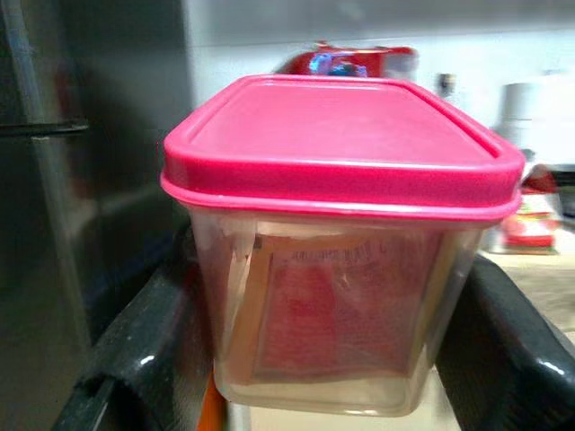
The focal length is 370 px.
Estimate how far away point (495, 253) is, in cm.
38.3
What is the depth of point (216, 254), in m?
0.066
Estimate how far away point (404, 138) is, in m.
0.069
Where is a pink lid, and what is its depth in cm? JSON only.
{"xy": [332, 145], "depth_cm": 6.3}
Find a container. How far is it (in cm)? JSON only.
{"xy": [342, 197], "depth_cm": 5.6}
